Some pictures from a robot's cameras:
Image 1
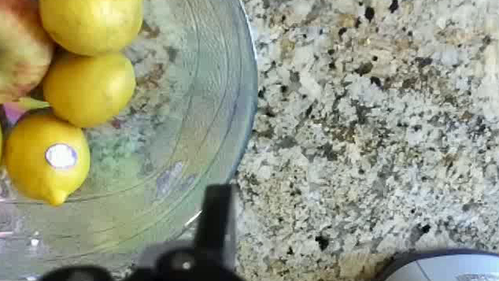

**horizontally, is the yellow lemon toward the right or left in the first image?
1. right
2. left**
2

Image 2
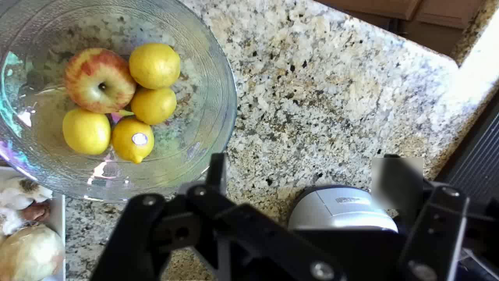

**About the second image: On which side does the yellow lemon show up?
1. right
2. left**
2

